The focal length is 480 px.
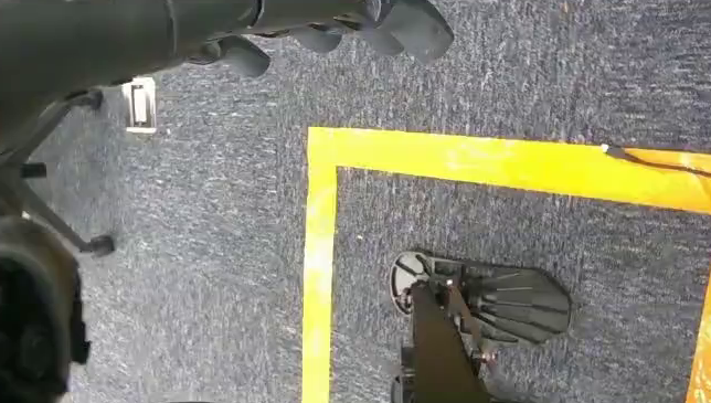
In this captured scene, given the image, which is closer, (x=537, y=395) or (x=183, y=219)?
(x=537, y=395)

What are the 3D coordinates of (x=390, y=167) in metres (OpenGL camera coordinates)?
(0.052, 0.053, -0.742)

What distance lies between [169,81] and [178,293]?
50.8 centimetres

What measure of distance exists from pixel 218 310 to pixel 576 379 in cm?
74.2

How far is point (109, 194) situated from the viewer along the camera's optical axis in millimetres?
1279

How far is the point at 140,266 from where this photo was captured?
124.2cm

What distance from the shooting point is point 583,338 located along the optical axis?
0.63 m

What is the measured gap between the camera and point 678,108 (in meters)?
0.53

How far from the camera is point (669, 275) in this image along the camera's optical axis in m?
0.56

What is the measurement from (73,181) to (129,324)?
0.46 metres

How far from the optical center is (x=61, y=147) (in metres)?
1.40

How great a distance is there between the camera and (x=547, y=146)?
0.61m

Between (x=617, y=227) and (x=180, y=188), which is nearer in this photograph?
(x=617, y=227)

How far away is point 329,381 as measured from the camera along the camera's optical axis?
0.90m

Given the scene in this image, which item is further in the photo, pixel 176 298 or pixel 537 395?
pixel 176 298

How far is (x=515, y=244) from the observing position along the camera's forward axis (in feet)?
2.15

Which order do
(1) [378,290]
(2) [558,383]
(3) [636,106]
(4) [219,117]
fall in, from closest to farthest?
(3) [636,106] < (2) [558,383] < (1) [378,290] < (4) [219,117]

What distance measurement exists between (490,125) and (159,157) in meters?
0.80

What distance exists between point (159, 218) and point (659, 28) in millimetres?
1048

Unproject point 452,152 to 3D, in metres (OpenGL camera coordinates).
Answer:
(0.135, 0.069, -0.685)

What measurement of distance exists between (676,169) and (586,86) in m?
0.13

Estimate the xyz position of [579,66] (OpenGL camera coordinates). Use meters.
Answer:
(0.261, 0.158, -0.575)

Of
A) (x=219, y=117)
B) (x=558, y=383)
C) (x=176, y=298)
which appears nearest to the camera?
(x=558, y=383)
